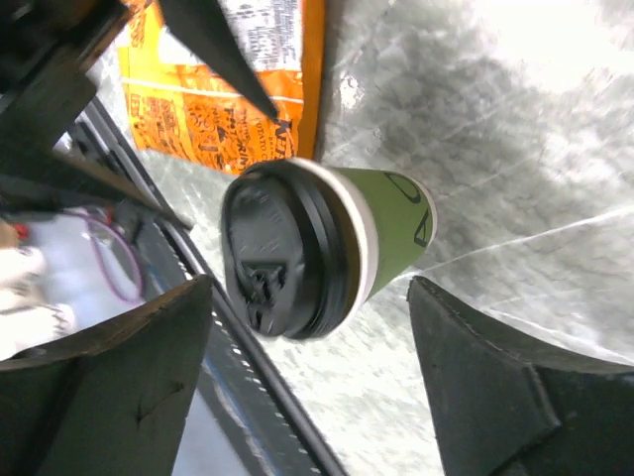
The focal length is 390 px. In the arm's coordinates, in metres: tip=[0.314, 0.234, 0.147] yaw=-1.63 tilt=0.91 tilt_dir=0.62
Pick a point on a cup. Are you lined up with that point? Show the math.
Cup: at (318, 237)
Where the gripper would land if it went straight down: (335, 274)
Error right in the image: about -0.005 m
Error up in the image: about 0.016 m
Image right, in the arm's axes = (cos(yaw), sin(yaw)) = (cos(-1.63), sin(-1.63)) = (-0.059, -0.998)
Image up, in the arm's axes = (-sin(yaw), cos(yaw)) = (0.998, -0.059)
Move = error right * image right + error up * image up = -0.005 * (-0.059, -0.998) + 0.016 * (0.998, -0.059) = (0.016, 0.004) m
Goal = tip + move = (0.314, 0.234) + (0.016, 0.004) = (0.330, 0.238) m
Length of the move = sqrt(0.016^2 + 0.004^2) = 0.016 m
Lined up (within 0.02 m)? 0.016 < 0.02, so yes
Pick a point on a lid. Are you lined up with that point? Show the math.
Lid: at (282, 240)
Where the gripper would land if it went straight down: (335, 274)
Error right in the image: about -0.024 m
Error up in the image: about 0.013 m
Image right, in the arm's axes = (cos(yaw), sin(yaw)) = (cos(-1.63), sin(-1.63)) = (-0.059, -0.998)
Image up, in the arm's axes = (-sin(yaw), cos(yaw)) = (0.998, -0.059)
Move = error right * image right + error up * image up = -0.024 * (-0.059, -0.998) + 0.013 * (0.998, -0.059) = (0.014, 0.023) m
Goal = tip + move = (0.314, 0.234) + (0.014, 0.023) = (0.328, 0.257) m
Length of the move = sqrt(0.014^2 + 0.023^2) = 0.027 m
Lined up (within 0.02 m)? 0.027 >= 0.02, so no
